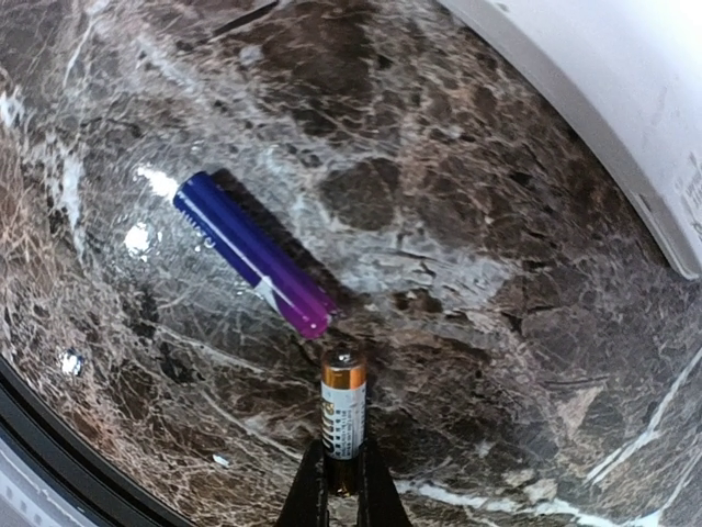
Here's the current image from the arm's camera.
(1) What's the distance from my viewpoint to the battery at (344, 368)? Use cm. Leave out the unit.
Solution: 8.1
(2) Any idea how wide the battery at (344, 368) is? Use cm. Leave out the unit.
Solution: 1.0
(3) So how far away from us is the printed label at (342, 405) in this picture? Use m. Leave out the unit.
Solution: 0.082
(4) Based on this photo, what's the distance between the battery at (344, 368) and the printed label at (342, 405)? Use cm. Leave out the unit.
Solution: 0.9
